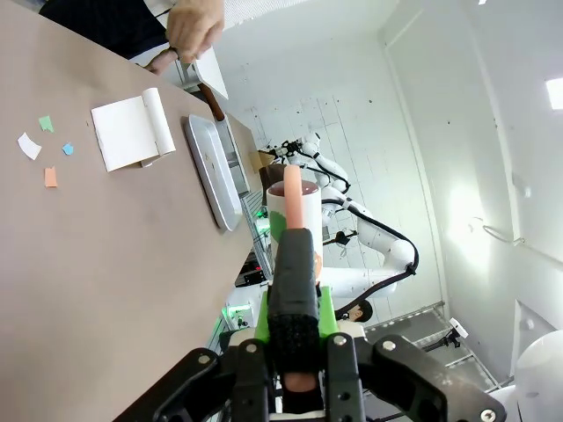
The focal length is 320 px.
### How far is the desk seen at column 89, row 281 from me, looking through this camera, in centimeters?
About 32 centimeters

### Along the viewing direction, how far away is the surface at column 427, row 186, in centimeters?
About 399 centimeters

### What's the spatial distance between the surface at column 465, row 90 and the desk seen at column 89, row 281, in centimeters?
About 310 centimeters

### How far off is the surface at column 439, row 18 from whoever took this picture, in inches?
About 91 inches

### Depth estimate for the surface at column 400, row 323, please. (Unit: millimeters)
About 4401 millimeters

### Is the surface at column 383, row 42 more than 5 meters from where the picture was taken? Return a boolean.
False

